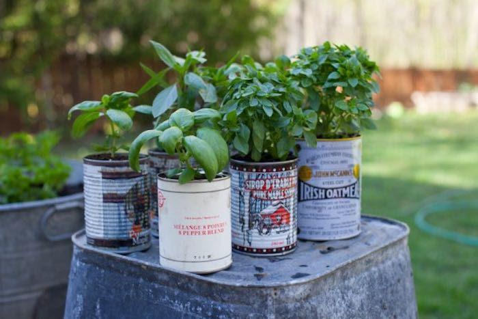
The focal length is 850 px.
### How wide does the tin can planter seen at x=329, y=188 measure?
Around 83 mm, I'd say.

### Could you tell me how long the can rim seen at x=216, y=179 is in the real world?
89 mm or so.

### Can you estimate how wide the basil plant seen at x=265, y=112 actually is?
It measures about 109 mm.

